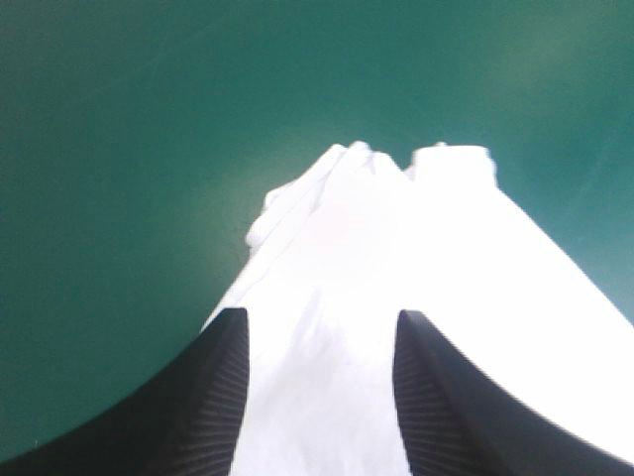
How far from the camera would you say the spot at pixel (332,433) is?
approximately 8.6 in
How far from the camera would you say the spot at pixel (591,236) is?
approximately 8.5 in
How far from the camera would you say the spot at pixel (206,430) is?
approximately 3.3 in
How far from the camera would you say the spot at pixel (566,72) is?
approximately 9.4 in
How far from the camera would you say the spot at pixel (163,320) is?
approximately 10.6 in
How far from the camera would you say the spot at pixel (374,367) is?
approximately 8.8 in
